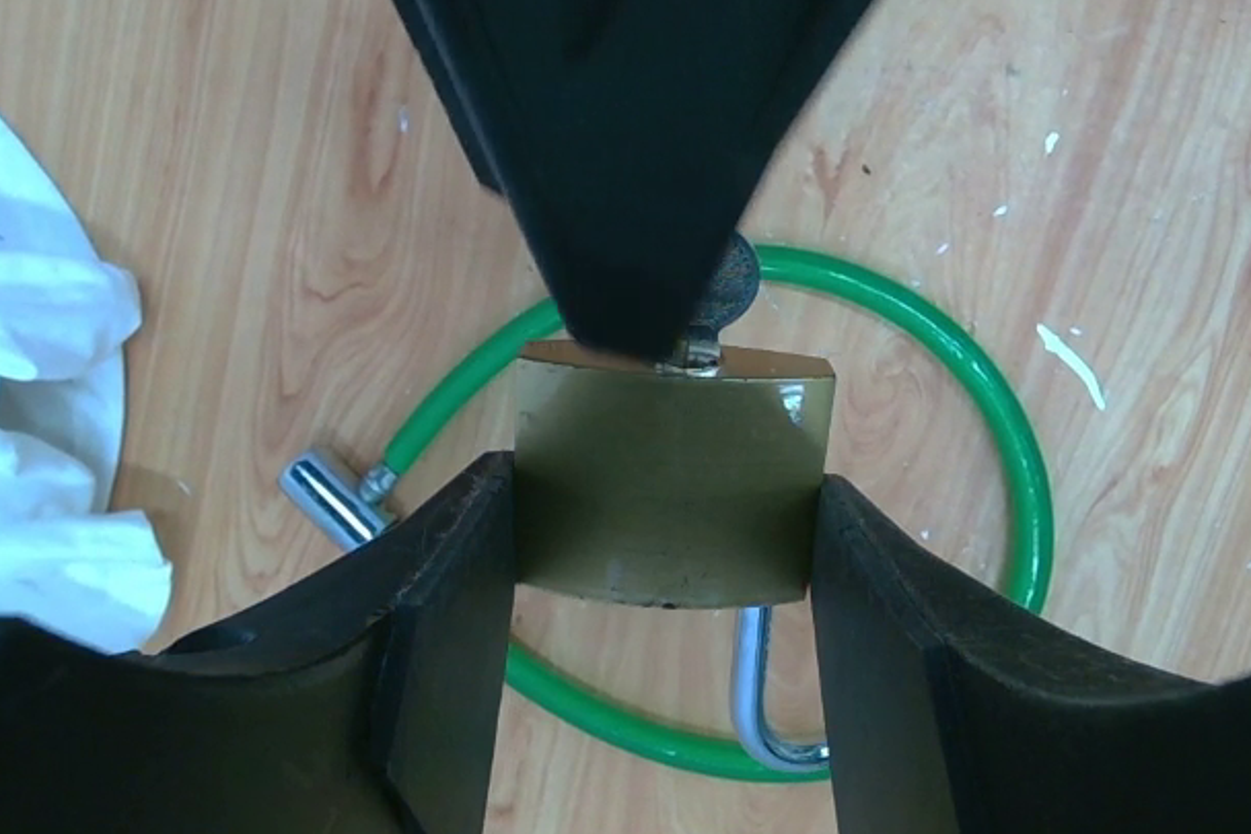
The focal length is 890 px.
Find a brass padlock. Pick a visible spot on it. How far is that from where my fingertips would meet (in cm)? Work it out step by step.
Where the fingertips would meet: pixel (667, 482), depth ≈ 14.9 cm
Brass padlock: pixel (671, 460), depth ≈ 12.9 cm
Ahead = object depth - fingertip depth = 12.9 - 14.9 = -2.0 cm
Right of the fingertips ≈ 0.1 cm
Down from the fingertips ≈ -0.6 cm
Total distance = √(ahead² + right² + down²) = √((-2.0)² + 0.1² + (-0.6)²) = 2.1 cm
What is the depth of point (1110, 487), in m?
0.288
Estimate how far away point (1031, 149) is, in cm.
28.1
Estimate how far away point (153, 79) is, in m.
0.325
